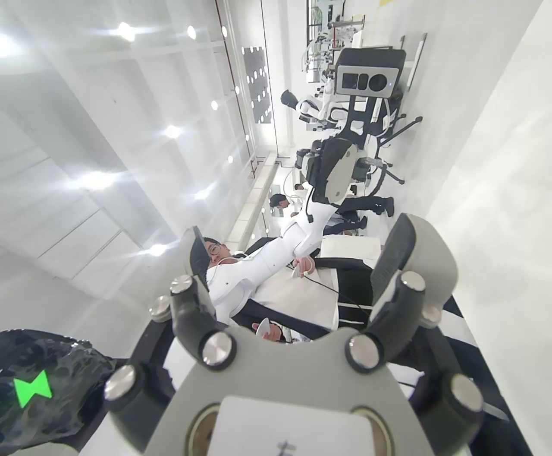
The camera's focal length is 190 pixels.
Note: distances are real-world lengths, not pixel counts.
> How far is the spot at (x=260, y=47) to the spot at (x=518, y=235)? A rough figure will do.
roughly 7.4 meters
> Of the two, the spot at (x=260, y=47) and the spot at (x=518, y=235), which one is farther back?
the spot at (x=260, y=47)
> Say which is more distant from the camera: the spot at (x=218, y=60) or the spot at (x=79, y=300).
the spot at (x=218, y=60)
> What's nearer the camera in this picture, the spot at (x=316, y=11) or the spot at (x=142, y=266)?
the spot at (x=142, y=266)
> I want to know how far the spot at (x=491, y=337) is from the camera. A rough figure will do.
roughly 0.3 meters
